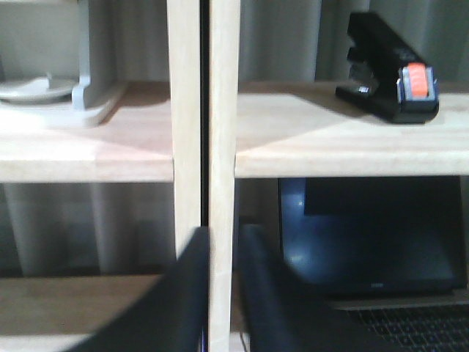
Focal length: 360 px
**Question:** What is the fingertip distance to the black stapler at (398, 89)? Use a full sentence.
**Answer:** From the end effector fingertips to the black stapler at (398, 89) it is 266 millimeters.

